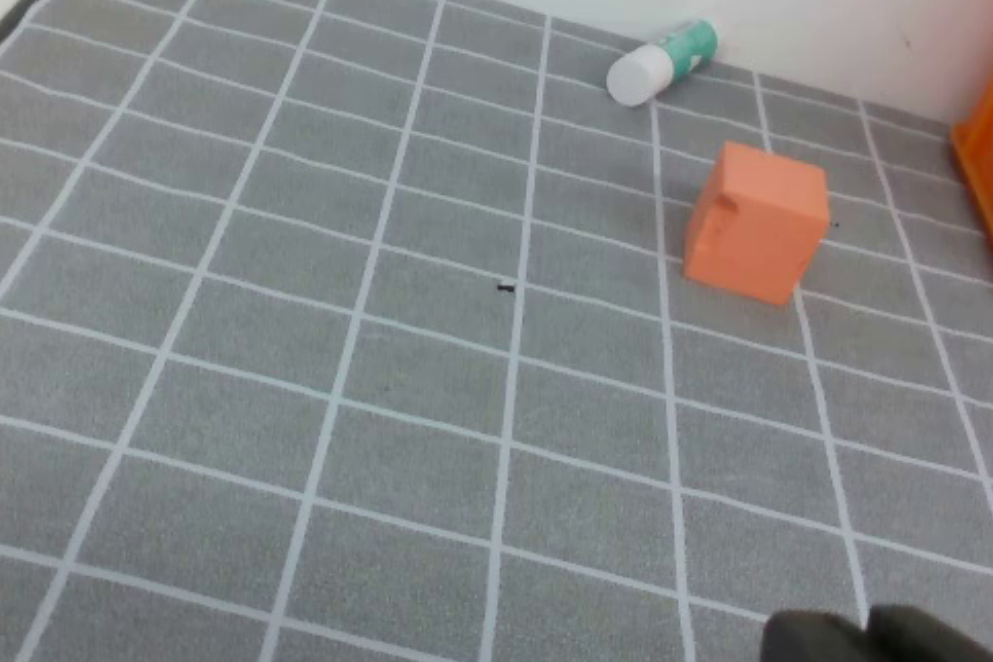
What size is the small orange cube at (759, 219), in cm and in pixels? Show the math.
Actual span: about 5.0 cm
Opposite edges: (735, 293), (781, 156)
Span in the image = sqrt((781 - 735)^2 + (293 - 156)^2) = 145 px
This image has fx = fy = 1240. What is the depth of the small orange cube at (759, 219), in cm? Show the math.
Depth = focal length * actual span / span in the image = 1240 * 5.0 / 145 = 42.8 cm
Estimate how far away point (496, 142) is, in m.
0.487
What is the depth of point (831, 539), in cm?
34.9
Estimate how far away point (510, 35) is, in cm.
56.7
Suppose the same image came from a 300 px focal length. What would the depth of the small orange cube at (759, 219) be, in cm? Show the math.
Depth = focal length * actual span / span in the image = 300 * 5.0 / 145 = 10.3 cm
